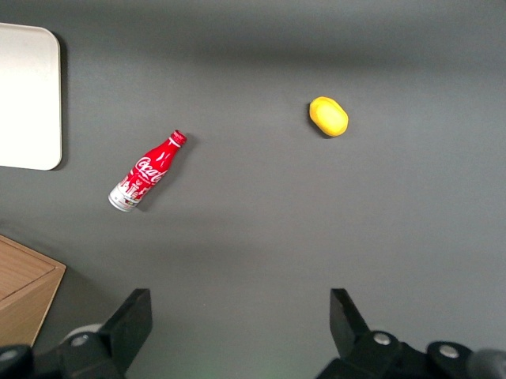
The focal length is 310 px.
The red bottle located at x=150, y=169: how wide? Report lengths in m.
0.050
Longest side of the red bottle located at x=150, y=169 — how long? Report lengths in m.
0.191
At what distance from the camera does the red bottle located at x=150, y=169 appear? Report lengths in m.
0.567
